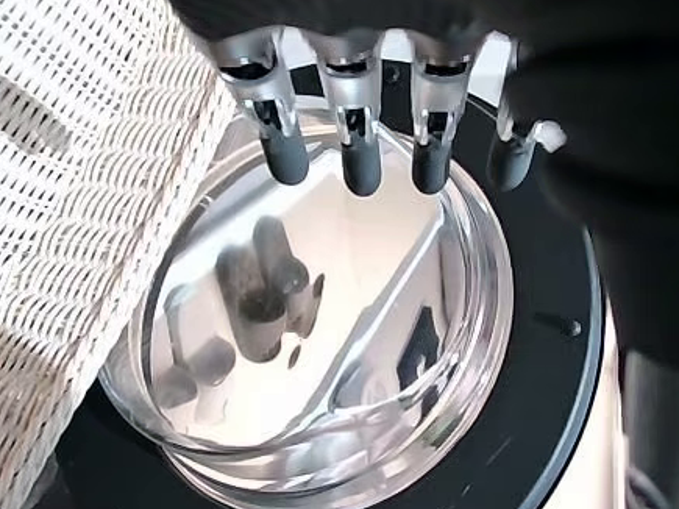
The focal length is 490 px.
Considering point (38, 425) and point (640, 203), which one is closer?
point (640, 203)

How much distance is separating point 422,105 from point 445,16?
0.263 feet

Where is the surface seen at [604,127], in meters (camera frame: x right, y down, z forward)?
(0.030, -0.014, 0.056)

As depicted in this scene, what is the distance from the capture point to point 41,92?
0.960 feet

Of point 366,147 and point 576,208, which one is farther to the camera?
point 366,147

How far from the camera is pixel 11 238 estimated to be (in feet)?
0.95

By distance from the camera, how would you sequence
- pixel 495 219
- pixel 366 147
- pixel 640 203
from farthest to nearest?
pixel 495 219 → pixel 366 147 → pixel 640 203

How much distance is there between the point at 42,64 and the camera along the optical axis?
11.47 inches

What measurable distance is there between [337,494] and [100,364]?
0.16 meters

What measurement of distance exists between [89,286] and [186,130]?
111 millimetres

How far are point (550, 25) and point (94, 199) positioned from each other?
0.31 m

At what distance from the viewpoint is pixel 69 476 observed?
1.186 feet

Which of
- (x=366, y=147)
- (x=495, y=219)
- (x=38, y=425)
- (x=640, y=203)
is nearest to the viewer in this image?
(x=640, y=203)

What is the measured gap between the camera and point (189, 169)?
0.31 metres

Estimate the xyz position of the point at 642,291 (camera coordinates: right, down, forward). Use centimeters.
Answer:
(3.9, 0.5, 6.0)

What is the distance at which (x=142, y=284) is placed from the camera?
29.7 cm

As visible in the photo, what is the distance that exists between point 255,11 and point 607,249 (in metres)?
0.06

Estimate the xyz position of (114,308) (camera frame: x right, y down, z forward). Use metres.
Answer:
(-0.128, 0.032, 0.286)

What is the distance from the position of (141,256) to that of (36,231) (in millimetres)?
62

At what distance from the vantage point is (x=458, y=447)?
284mm

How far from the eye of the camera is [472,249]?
0.33 meters

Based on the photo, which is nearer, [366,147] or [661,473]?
[661,473]

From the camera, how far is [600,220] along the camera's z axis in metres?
0.06
